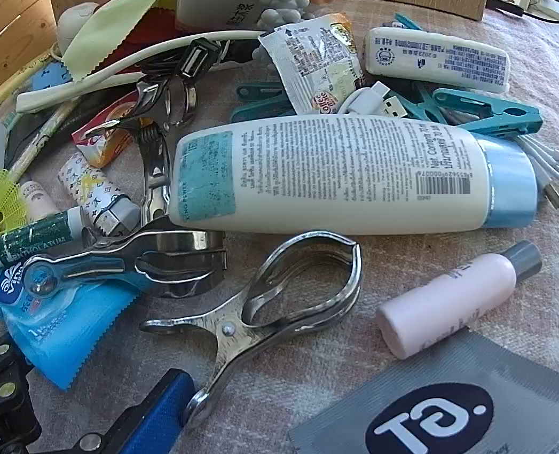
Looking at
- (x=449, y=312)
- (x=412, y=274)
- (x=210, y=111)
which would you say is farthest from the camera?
(x=210, y=111)

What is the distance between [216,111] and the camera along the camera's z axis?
0.605ft

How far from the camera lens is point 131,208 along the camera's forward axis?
0.157 m

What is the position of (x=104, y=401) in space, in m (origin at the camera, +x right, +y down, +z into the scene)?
(-0.079, 0.070, 0.112)

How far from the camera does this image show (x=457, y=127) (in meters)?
0.120

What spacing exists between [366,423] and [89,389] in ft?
0.384

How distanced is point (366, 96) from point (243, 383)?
141 mm

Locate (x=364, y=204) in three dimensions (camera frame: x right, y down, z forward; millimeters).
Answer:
(29, -8, 110)

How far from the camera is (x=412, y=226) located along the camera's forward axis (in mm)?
113

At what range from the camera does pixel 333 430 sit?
0.092m

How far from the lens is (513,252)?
0.362 feet

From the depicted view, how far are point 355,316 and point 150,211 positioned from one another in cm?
10.3

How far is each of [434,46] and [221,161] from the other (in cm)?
13.2

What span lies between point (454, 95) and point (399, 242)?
0.092 m

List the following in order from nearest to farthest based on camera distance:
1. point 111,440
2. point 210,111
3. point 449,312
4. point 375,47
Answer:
point 111,440 → point 449,312 → point 375,47 → point 210,111

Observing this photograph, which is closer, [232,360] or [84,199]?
[232,360]

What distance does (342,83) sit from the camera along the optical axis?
0.154 meters

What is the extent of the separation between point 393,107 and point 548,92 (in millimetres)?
150

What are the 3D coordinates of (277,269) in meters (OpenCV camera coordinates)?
(-0.001, 0.016, 0.120)

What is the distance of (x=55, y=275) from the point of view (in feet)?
0.376

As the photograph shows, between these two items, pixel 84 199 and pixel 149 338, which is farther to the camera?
pixel 84 199

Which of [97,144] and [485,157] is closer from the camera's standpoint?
[485,157]

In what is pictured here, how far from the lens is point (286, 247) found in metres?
0.115
